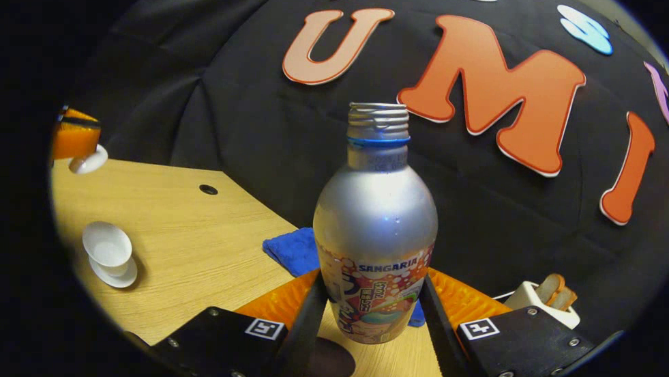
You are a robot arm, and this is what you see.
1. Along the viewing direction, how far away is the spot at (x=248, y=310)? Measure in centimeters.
approximately 9.4 centimeters
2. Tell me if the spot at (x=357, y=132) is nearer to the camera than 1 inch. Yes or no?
no
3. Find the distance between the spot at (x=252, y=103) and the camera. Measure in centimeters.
approximately 58.9 centimeters
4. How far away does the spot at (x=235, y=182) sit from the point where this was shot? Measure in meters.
approximately 0.661 meters
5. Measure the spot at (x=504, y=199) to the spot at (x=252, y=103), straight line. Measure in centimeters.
approximately 70.6 centimeters
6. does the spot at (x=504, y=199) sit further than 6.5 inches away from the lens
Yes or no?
yes
